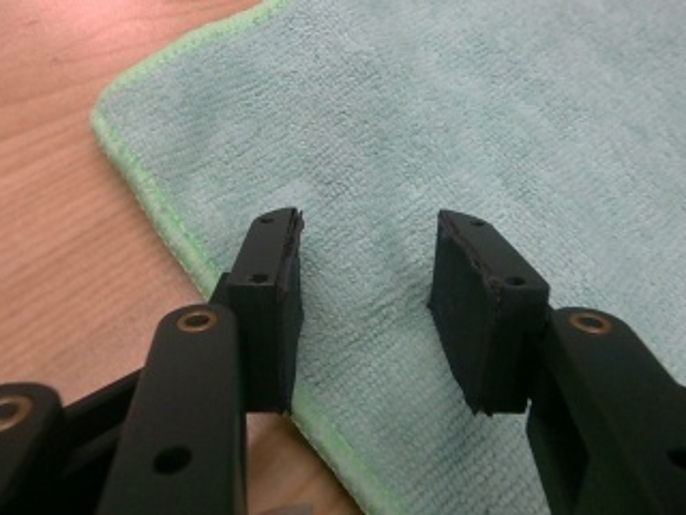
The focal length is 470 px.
| lens-to-pixel (18, 447) distance | 5.1 cm |
| depth at pixel (181, 312) | 7.2 cm |
| measured distance pixel (18, 447) to pixel (76, 312) | 6.1 cm |
| camera range to pixel (532, 76) | 14.3 cm |
